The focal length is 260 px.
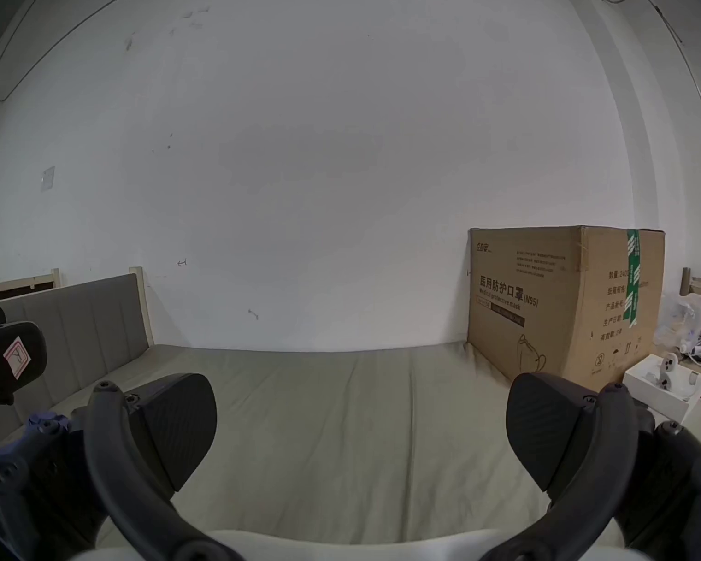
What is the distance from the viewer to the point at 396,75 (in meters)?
0.892

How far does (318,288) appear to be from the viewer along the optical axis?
1.043 meters

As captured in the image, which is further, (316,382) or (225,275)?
(225,275)

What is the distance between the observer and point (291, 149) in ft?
3.107

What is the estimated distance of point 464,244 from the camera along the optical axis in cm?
102.9

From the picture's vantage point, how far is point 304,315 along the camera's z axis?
3.477 ft

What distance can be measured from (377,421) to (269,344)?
625 millimetres

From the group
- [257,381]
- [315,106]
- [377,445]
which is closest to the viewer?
[377,445]

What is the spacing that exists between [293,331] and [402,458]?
70.4 cm

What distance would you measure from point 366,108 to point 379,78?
0.554 feet

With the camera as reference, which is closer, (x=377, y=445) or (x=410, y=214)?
(x=377, y=445)

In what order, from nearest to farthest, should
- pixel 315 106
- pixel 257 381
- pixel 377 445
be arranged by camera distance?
1. pixel 377 445
2. pixel 257 381
3. pixel 315 106

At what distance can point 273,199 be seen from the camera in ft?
3.217

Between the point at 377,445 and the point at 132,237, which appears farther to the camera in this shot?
the point at 132,237

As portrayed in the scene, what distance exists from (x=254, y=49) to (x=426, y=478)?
1.649 metres

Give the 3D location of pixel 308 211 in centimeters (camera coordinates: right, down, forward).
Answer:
(-16.6, -26.9, 99.2)

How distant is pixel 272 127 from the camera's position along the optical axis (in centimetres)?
92.7

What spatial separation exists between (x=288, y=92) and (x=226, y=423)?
1215 mm

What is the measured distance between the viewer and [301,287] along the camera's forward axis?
41.00 inches

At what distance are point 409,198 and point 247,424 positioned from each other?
3.131 feet

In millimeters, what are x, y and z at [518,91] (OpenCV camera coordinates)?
(845, -931, 892)

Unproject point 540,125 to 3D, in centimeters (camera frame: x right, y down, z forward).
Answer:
(96.5, -76.1, 92.4)

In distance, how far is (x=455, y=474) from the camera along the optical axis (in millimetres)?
413
